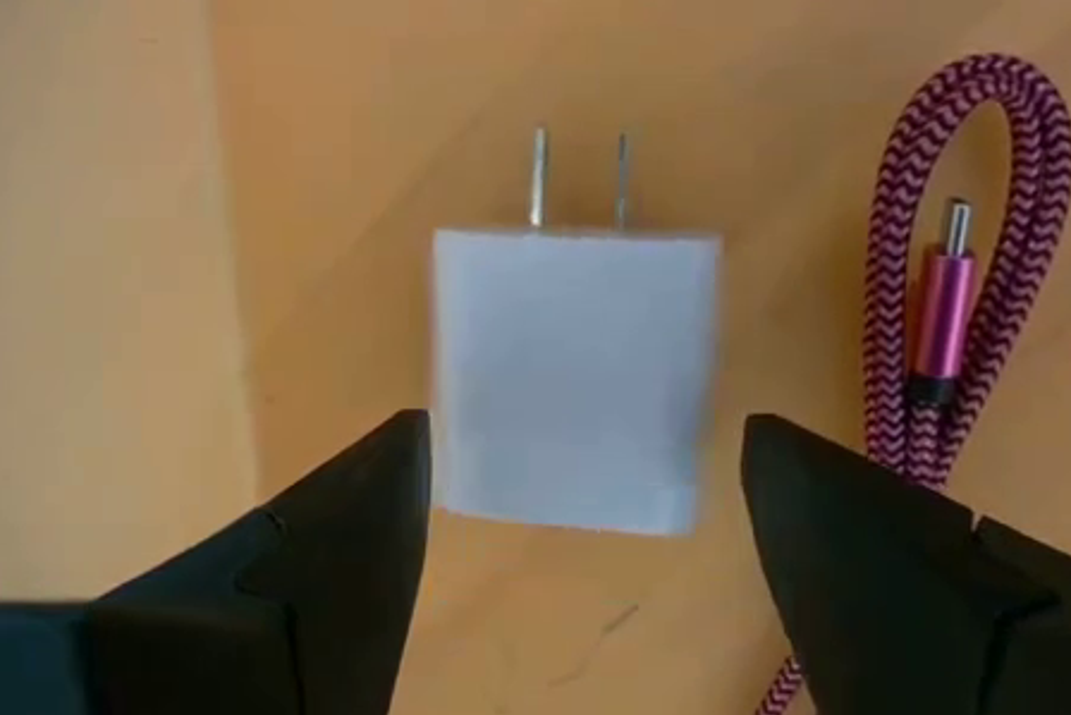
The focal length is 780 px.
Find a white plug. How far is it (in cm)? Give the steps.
Position in the image: (572, 312)
Opposite edges: (433, 321), (713, 339)
Apparent size = √((713 - 433)² + (339 - 321)²) = 281 px
Real size ≈ 3.6 cm
Depth = focal length × real size / apparent size = 780 × 3.6 / 281 = 10.0 cm
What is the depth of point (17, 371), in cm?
15.1
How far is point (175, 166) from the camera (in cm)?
14.0
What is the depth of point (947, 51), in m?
0.120
